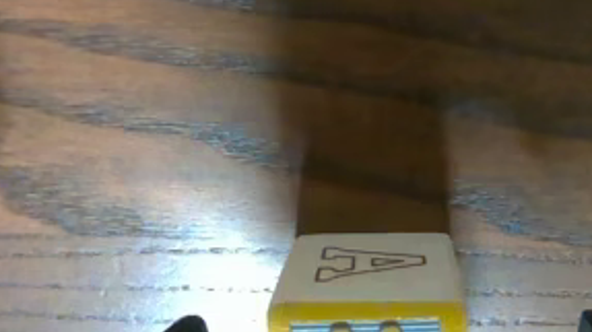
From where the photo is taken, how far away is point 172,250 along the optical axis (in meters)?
0.134

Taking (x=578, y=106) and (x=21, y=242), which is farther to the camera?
(x=21, y=242)

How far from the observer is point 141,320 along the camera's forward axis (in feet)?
0.455

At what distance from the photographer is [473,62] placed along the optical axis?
11.8cm

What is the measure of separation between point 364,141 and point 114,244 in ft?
0.172

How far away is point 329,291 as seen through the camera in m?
0.103

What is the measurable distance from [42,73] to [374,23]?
0.062 metres

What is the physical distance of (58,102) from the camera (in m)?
0.131

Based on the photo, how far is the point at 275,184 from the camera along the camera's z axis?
129 millimetres

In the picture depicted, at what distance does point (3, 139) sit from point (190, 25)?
42 mm

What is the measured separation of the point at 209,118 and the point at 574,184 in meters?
0.069

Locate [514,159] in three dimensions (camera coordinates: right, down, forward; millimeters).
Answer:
(41, -1, 121)

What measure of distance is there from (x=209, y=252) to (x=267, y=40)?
42 millimetres

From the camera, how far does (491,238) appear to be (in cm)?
12.5

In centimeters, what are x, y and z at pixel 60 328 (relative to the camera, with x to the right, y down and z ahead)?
(-4.6, 3.2, 14.1)

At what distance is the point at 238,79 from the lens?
0.410 feet

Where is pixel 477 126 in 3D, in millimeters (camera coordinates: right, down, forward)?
(34, -7, 121)

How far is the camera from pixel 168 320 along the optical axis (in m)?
0.138
